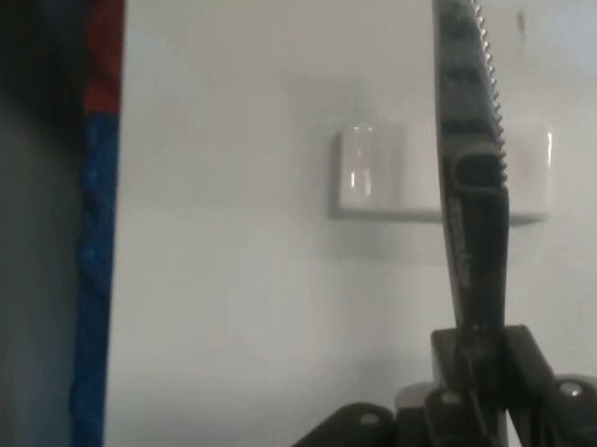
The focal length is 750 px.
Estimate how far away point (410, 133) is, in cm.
26.4
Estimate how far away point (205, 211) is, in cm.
27.9
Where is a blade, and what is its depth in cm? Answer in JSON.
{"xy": [468, 110], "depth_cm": 16.6}
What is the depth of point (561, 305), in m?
0.264
